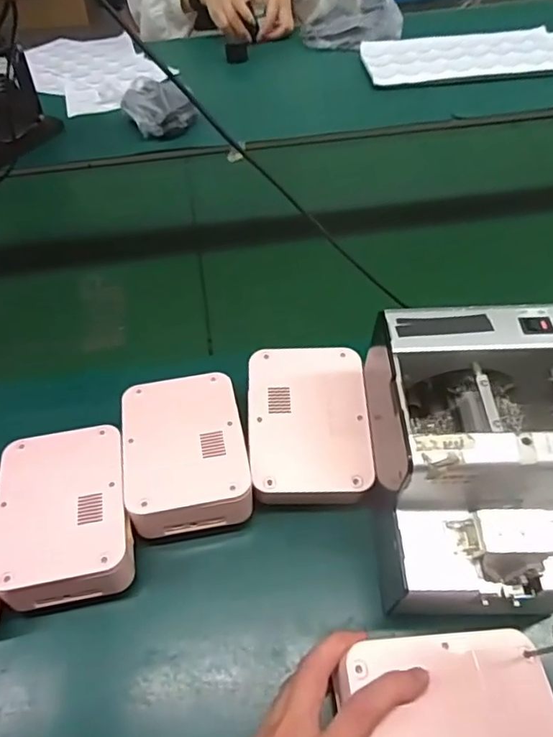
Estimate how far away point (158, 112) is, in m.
0.844
